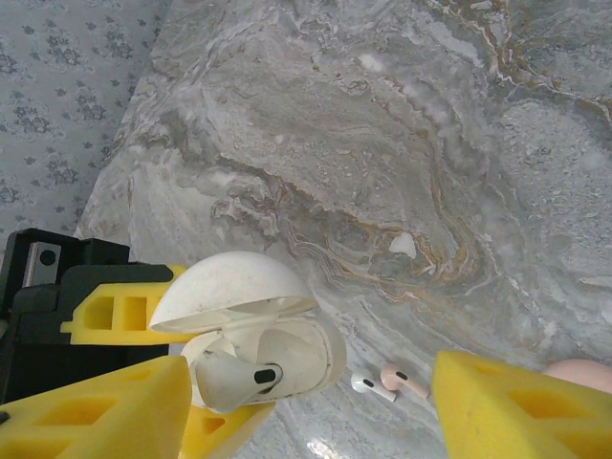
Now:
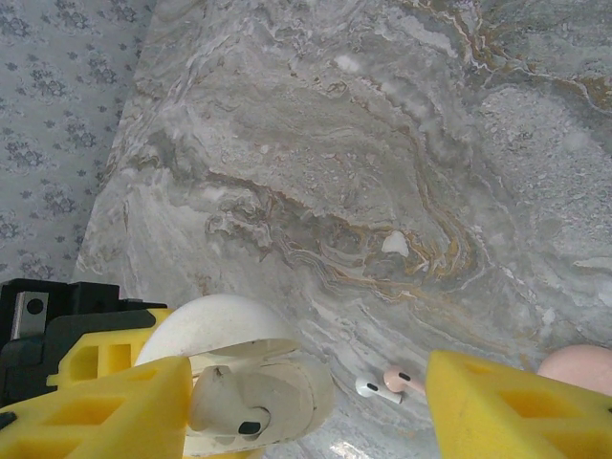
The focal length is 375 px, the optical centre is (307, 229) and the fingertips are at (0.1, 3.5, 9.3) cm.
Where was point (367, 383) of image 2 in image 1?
[363, 379]
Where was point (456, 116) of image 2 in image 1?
[476, 125]
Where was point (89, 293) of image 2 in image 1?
[100, 250]
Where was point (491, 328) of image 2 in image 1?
[491, 336]
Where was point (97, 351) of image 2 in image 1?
[112, 302]
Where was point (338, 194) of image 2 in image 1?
[350, 191]
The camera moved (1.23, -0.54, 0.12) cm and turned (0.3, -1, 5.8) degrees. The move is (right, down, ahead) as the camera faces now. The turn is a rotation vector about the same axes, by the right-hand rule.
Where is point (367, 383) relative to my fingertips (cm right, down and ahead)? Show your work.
Match in image 1: (363, 379)
Lens distortion: small
With the camera's turn undone = (363, 379) rotated by (-0.3, 1, -5.8) degrees = (385, 375)
Parallax in x = 385 - 367 = 18 px
Pixels from centre = 385 - 307 = 78 px
Depth = (focal length * move right - pixels from centre * move ahead) / parallax = (375 * 1.23 - 78 * 0.12) / 18 = (461.25 - 9.36) / 18 = 451.89 / 18 = 25.1 cm
Right of the camera = (x - centre x) * depth / focal length = (367 - 307) * 25.1 / 375 = 4.0 cm
Down from the camera = (y - centre y) * depth / focal length = (383 - 229) * 25.1 / 375 = 10.3 cm
From the fingertips = (right, down, depth) - fingertips = (4.0, 10.3, 25.1) - (0.1, 3.5, 9.3) = (3.9, 6.8, 15.8) cm
Would the fingertips close on that exact spot? no
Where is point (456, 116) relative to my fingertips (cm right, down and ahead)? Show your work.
Match in image 1: (476, 125)
Lens distortion: small
With the camera's turn undone = (476, 125) rotated by (-0.3, 1, -5.8) degrees = (472, 109)
Parallax in x = 472 - 456 = 16 px
Pixels from centre = 472 - 307 = 165 px
Depth = (focal length * move right - pixels from centre * move ahead) / parallax = (375 * 1.23 - 165 * 0.12) / 16 = (461.25 - 19.8) / 16 = 441.45 / 16 = 27.6 cm
Right of the camera ~ 11.1 cm
Down from the camera ~ -8.5 cm
From the fingertips = (right, down, depth) - fingertips = (11.1, -8.5, 27.6) - (0.1, 3.5, 9.3) = (11.0, -12.0, 18.3) cm
Would the fingertips close on that exact spot? no
